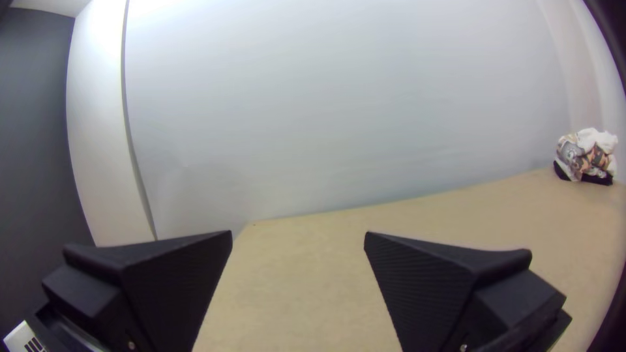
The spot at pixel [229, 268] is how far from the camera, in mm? 322 millimetres
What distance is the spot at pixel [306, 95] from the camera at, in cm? 51.9 centimetres
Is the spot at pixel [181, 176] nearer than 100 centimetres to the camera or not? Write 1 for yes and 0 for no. 1
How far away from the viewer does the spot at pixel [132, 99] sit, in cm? 55.2 centimetres
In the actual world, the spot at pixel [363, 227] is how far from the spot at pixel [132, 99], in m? 0.757 metres
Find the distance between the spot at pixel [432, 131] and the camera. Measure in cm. 51.3 centimetres
